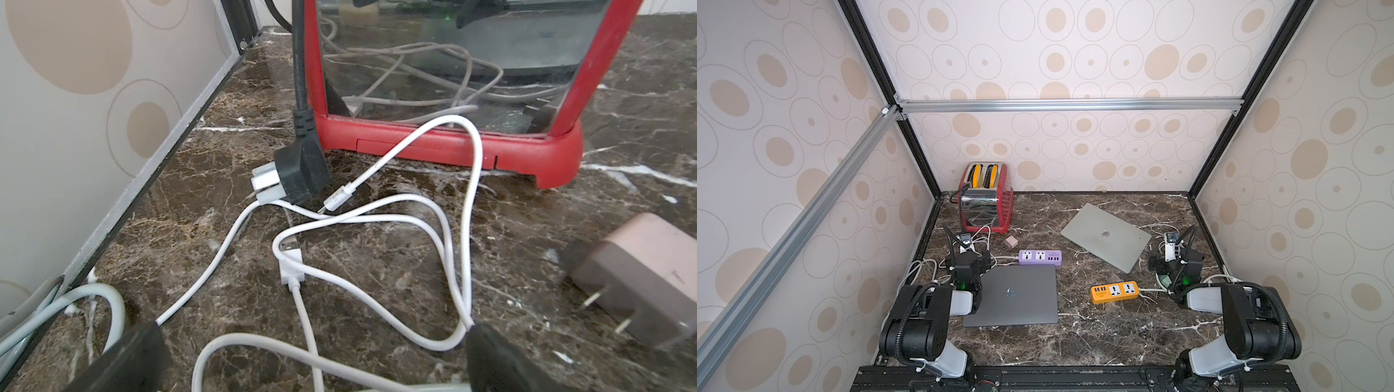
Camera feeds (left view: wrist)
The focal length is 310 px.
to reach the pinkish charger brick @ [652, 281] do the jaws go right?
yes
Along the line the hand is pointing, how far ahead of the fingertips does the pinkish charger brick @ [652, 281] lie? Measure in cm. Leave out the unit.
3.9
